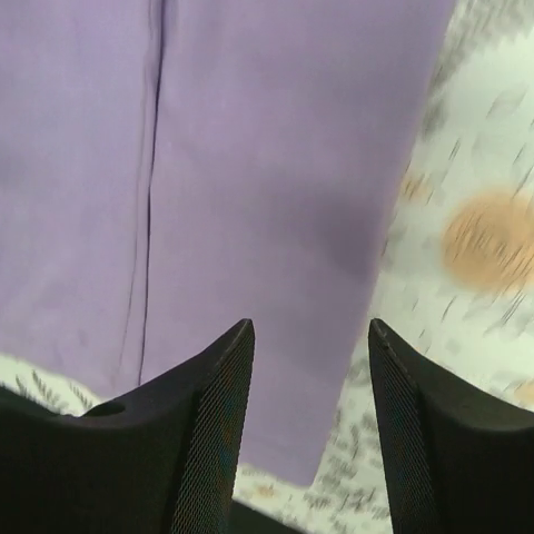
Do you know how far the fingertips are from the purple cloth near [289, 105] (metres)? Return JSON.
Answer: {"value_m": 0.094}
